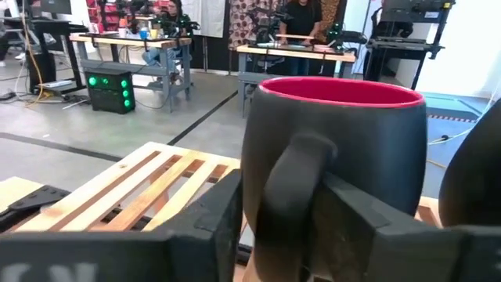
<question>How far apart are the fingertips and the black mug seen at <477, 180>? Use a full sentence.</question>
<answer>The Euclidean distance from the gripper fingertips to the black mug seen at <477, 180> is 13.4 centimeters.</answer>
